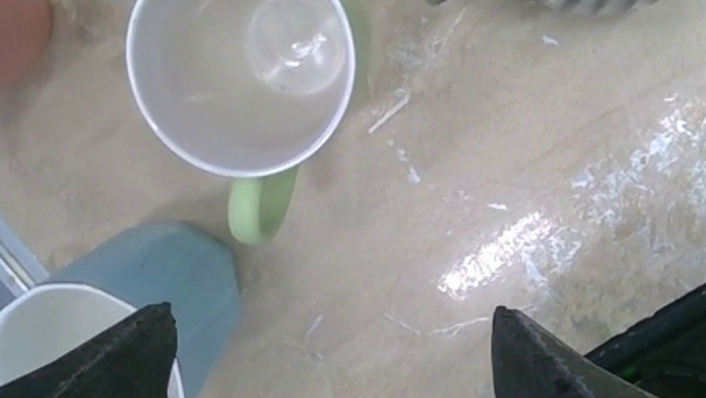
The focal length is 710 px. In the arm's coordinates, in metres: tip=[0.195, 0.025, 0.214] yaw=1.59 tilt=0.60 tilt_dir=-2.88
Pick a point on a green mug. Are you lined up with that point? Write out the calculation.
Green mug: pixel (240, 23)
Where the gripper would land if it went straight down: (418, 150)
Error right in the picture ≈ -0.085 m
Error up in the picture ≈ 0.060 m
Picture right, in the arm's axes = (cos(yaw), sin(yaw)) = (cos(1.59), sin(1.59)) = (-0.019, 1.000)
Picture up, in the arm's axes = (-sin(yaw), cos(yaw)) = (-1.000, -0.019)
Move = error right × picture right + error up × picture up = -0.085 × (-0.019, 1.000) + 0.060 × (-1.000, -0.019) = (-0.058, -0.086) m
Target = tip + move = (0.195, 0.025) + (-0.058, -0.086) = (0.137, -0.061) m
Distance to move = √((-0.058)² + (-0.086)²) = 0.104 m
Lined up (within 0.02 m)? 0.104 ≥ 0.02, so no
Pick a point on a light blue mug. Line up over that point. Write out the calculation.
Light blue mug: pixel (158, 265)
Where the gripper would land if it went straight down: (418, 150)
Error right in the picture ≈ -0.102 m
Error up in the picture ≈ -0.039 m
Picture right, in the arm's axes = (cos(yaw), sin(yaw)) = (cos(1.59), sin(1.59)) = (-0.019, 1.000)
Picture up, in the arm's axes = (-sin(yaw), cos(yaw)) = (-1.000, -0.019)
Move = error right × picture right + error up × picture up = -0.102 × (-0.019, 1.000) + (-0.039) × (-1.000, -0.019) = (0.041, -0.101) m
Target = tip + move = (0.195, 0.025) + (0.041, -0.101) = (0.236, -0.076) m
Distance to move = √(0.041² + (-0.101)²) = 0.109 m
Lined up already (within 0.02 m)? 0.109 ≥ 0.02, so no
